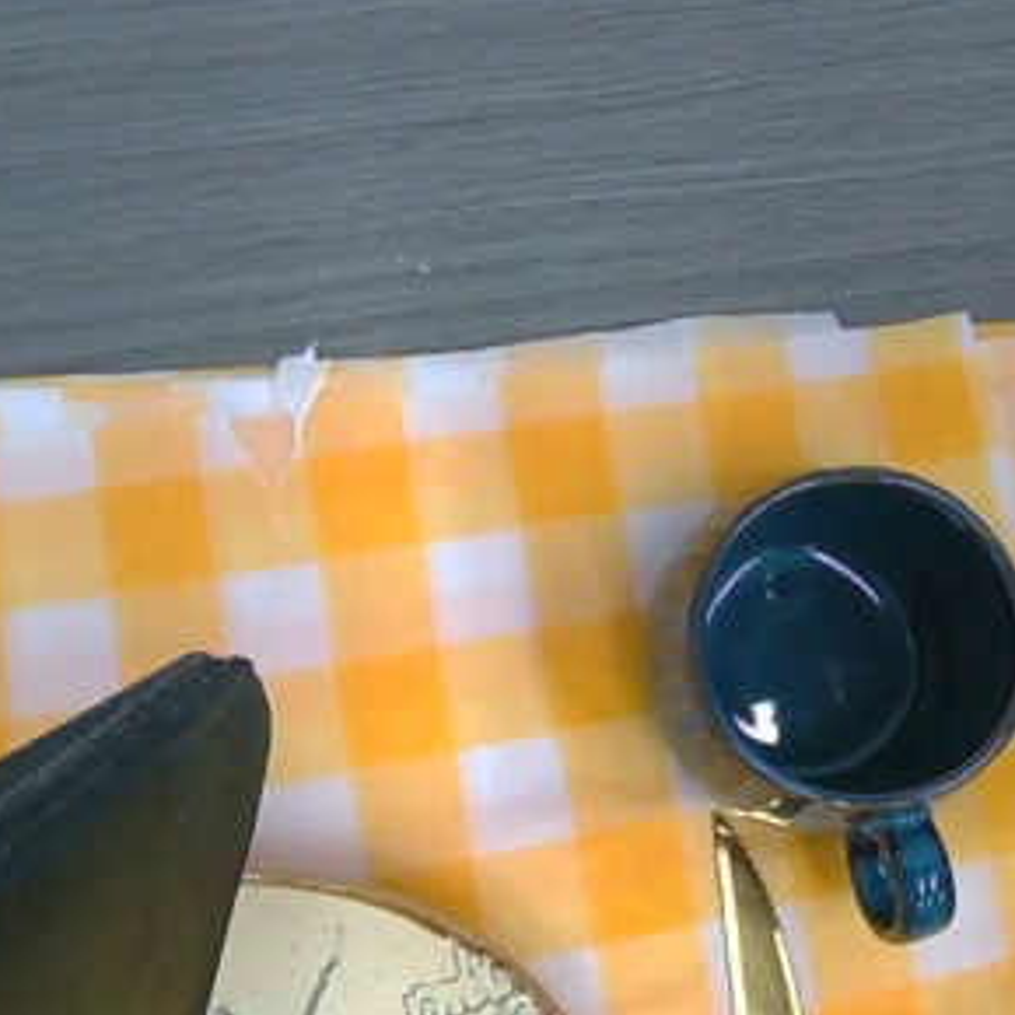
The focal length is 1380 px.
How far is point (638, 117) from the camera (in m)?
0.38
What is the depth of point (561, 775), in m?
0.34
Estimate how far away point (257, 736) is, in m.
0.15
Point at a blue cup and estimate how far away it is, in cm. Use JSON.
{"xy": [848, 680], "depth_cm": 34.8}
